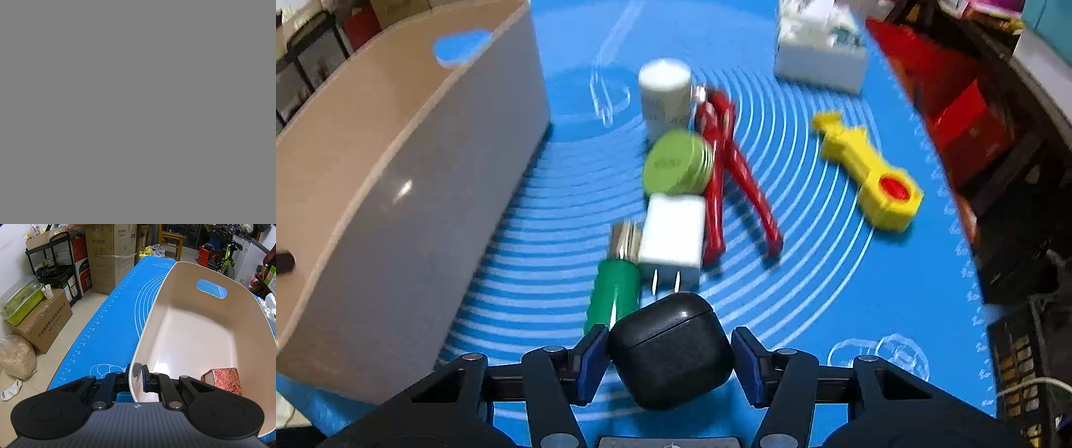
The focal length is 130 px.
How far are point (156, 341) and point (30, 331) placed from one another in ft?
2.27

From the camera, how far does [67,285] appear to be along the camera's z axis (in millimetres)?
807

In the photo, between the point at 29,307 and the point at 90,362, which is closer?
the point at 90,362

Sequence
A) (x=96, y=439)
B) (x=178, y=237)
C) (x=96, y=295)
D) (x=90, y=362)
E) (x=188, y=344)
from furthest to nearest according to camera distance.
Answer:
(x=178, y=237) → (x=96, y=295) → (x=188, y=344) → (x=90, y=362) → (x=96, y=439)

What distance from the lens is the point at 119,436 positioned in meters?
0.04

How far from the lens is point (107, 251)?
0.73 meters

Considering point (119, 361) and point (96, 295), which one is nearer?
point (119, 361)

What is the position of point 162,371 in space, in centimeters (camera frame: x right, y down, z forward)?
(4.1, 5.9, 20.9)

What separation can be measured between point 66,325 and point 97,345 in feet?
2.42

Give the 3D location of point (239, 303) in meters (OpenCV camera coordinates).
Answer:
(0.241, -0.077, 0.230)

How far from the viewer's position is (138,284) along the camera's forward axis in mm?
367

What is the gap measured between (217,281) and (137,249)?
1.10 meters

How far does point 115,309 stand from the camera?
0.962ft

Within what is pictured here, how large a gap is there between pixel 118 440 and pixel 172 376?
18.3 cm

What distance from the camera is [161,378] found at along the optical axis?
0.09 meters

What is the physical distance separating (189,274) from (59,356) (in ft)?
2.56

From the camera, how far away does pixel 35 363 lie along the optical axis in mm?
604

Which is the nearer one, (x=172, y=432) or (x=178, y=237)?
(x=172, y=432)

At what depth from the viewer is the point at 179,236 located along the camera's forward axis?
1325mm

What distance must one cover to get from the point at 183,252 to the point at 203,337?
100.54 inches

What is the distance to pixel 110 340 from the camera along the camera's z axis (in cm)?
24.1

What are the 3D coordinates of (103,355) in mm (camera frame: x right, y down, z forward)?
(-60, 34, 221)

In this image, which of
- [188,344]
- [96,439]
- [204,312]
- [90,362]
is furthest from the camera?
[204,312]
